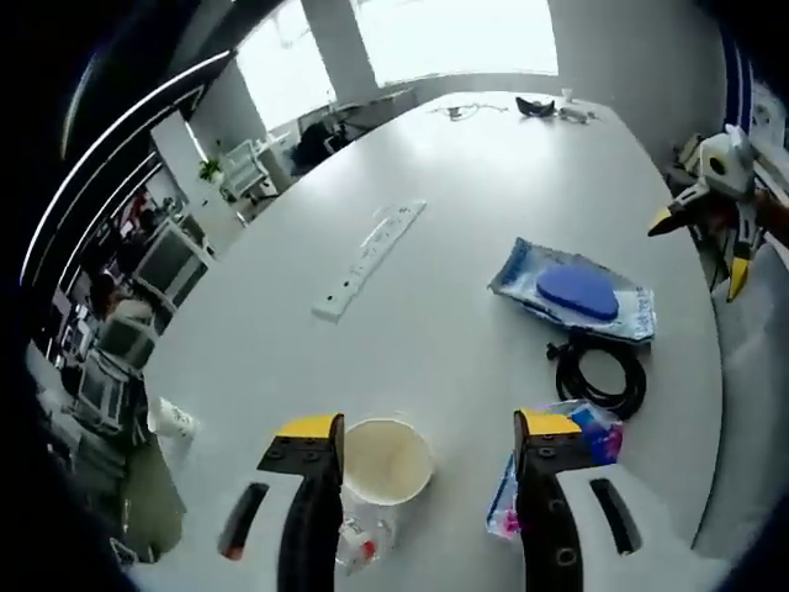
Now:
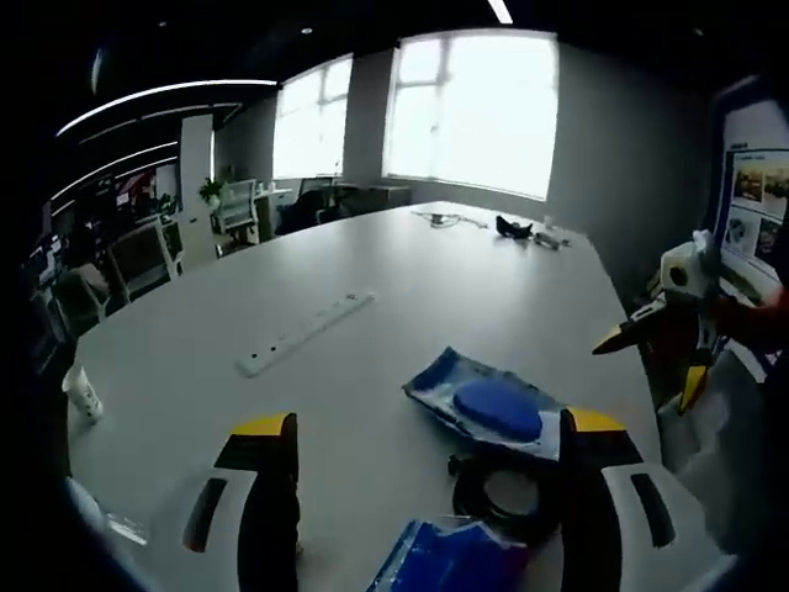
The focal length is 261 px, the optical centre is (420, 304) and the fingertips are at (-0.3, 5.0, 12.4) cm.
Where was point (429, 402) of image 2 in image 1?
[517, 296]
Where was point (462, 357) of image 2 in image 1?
[532, 245]
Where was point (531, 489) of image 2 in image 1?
[619, 368]
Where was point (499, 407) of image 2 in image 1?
[578, 291]
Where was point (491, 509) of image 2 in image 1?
[590, 392]
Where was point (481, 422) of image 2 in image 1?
[566, 307]
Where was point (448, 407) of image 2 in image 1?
[535, 297]
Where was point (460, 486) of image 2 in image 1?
[561, 373]
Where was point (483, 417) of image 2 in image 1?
[568, 302]
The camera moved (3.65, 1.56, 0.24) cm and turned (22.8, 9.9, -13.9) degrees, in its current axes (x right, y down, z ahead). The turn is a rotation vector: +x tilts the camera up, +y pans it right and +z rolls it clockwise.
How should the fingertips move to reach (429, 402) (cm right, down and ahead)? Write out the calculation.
In image 1: (517, 296)
Lens distortion: too large to triangulate
Estimated depth: about 27.3 cm
Right of the camera: about 1.0 cm
Down from the camera: about 10.9 cm
From the fingertips = (right, down, depth) - fingertips = (1.0, 10.9, 27.3) - (-0.3, 5.0, 12.4) = (1.3, 5.9, 14.9) cm
Between the fingers? no
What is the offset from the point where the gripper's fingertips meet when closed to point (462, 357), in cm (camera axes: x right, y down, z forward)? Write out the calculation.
In image 1: (532, 245)
Lens distortion: too large to triangulate
Estimated depth: about 35.4 cm
Right of the camera: about 5.9 cm
Down from the camera: about 7.3 cm
From the fingertips = (right, down, depth) - fingertips = (5.9, 7.3, 35.4) - (-0.3, 5.0, 12.4) = (6.2, 2.3, 23.0) cm
Between the fingers? no
